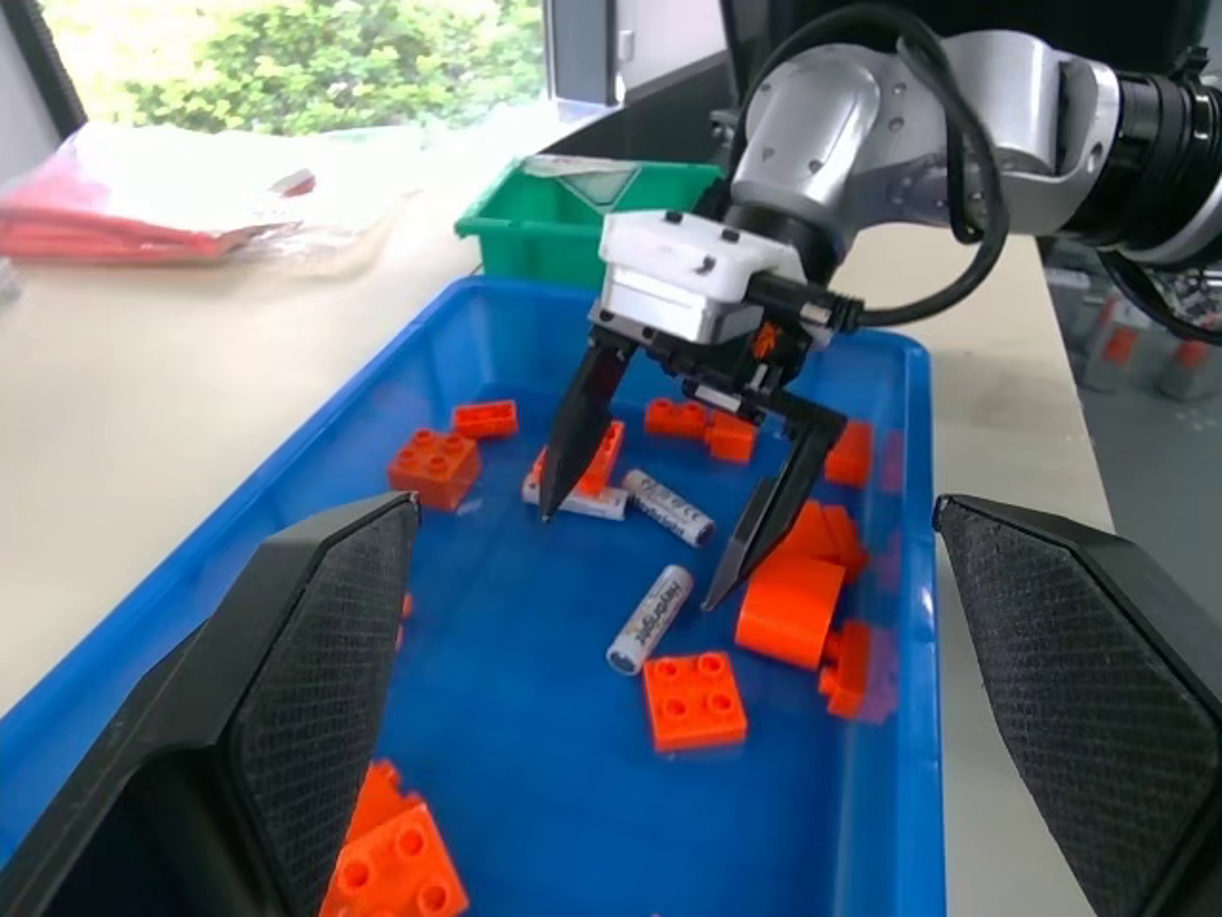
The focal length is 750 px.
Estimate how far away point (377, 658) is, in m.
0.08
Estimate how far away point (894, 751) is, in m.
0.18
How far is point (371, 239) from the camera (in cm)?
59.0
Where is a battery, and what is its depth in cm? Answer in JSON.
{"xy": [669, 593], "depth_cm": 27.6}
